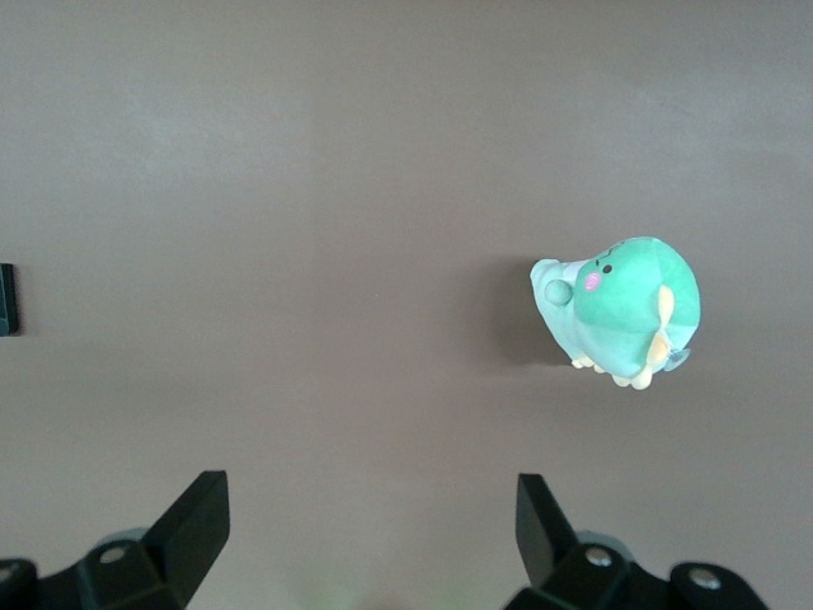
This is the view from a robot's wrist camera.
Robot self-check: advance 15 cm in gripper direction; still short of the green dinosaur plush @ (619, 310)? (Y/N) Y.
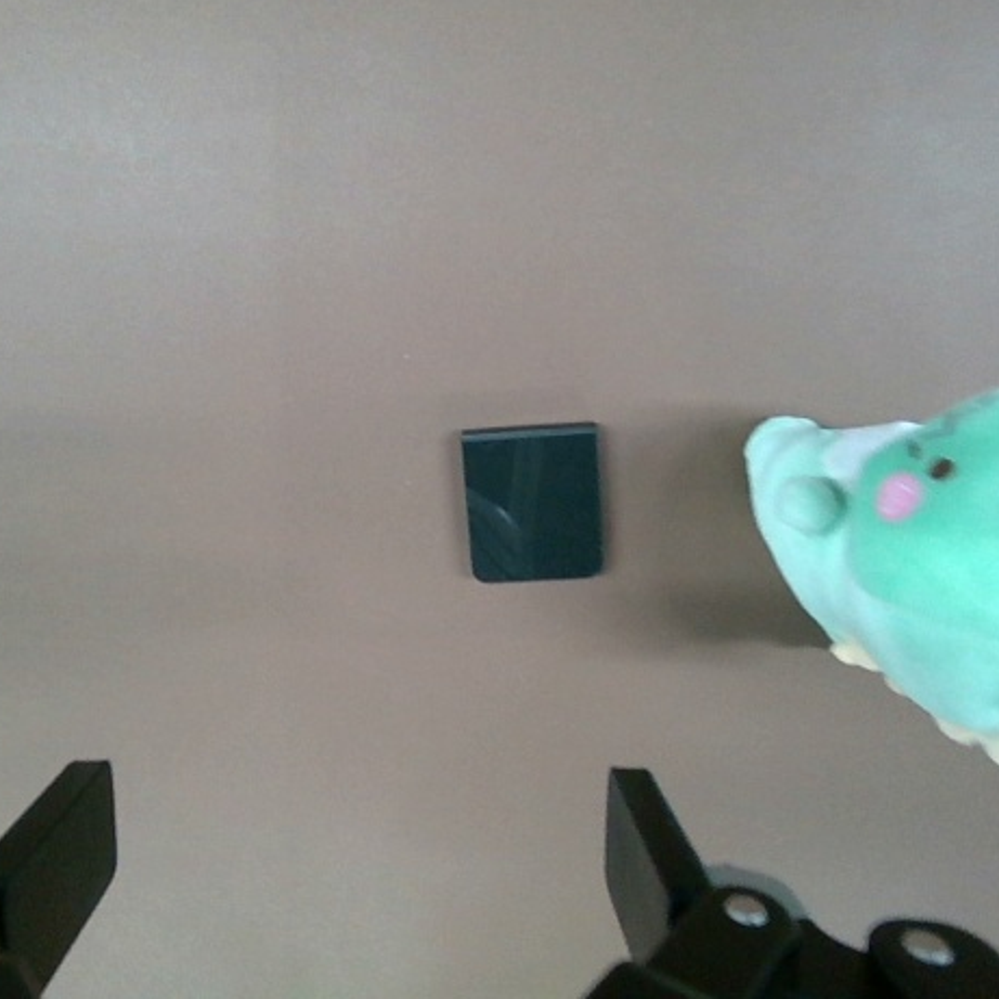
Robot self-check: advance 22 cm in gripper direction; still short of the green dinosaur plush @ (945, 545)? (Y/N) N.
